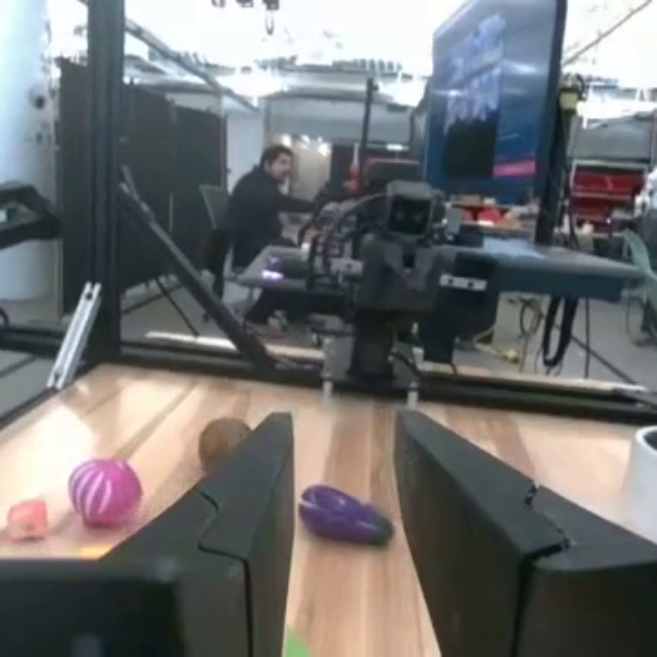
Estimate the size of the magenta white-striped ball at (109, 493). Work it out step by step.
Actual size ~ 5.0 cm
Edges: (70, 493), (141, 493)
Apparent size = 141 - 70 = 71 px
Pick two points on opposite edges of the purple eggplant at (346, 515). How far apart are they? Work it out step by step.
Actual size ~ 3.2 cm
Edges: (336, 539), (354, 499)
Apparent size = sqrt((354 - 336)**2 + (539 - 499)**2) = 44 px
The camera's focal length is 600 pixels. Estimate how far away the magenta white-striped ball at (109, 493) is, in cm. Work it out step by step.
Distance = focal length * actual size / apparent size = 600 * 5.0 / 71 = 42.3 cm
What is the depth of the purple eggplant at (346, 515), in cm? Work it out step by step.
Distance = focal length * actual size / apparent size = 600 * 3.2 / 44 = 43.6 cm
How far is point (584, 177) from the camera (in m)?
4.729
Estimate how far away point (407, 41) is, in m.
4.615
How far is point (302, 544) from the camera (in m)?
0.435
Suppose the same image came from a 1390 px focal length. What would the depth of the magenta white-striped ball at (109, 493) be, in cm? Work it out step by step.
Distance = focal length * actual size / apparent size = 1390 * 5.0 / 71 = 97.9 cm
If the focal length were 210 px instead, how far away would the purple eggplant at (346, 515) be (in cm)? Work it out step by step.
Distance = focal length * actual size / apparent size = 210 * 3.2 / 44 = 15.3 cm
